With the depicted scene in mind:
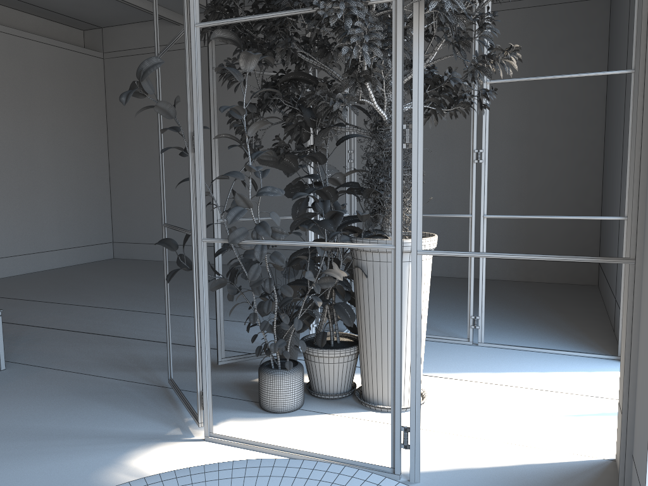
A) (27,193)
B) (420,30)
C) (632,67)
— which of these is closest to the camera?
(420,30)

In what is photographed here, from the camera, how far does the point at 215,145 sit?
4.11m

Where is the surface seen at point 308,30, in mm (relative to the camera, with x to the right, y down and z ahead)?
(-90, -1235, 3263)

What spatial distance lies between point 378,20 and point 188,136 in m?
1.15

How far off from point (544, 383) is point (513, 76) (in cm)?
514

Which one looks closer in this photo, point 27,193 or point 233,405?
point 233,405

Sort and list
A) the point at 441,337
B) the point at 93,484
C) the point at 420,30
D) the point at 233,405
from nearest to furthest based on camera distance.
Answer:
the point at 420,30 → the point at 93,484 → the point at 233,405 → the point at 441,337

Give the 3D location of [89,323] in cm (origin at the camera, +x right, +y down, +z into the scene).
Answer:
(-244, 83, 585)

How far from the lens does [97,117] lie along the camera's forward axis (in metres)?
10.4

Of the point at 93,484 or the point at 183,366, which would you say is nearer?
the point at 93,484

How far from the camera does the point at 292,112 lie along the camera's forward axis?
152 inches

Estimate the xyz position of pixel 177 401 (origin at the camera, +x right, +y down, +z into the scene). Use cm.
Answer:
(-97, 105, 373)

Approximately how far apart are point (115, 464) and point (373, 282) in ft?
5.70

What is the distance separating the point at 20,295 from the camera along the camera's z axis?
7.36 m

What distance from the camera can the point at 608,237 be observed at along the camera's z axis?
20.7 ft

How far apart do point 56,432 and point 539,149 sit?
6799 millimetres

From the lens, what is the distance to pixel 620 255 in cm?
501

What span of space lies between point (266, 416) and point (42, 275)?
270 inches

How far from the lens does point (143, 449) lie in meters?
3.06

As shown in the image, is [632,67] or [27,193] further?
[27,193]

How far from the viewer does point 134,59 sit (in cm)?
1022

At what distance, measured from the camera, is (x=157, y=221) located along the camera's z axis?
10.4m

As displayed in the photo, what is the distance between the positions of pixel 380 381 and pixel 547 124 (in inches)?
217
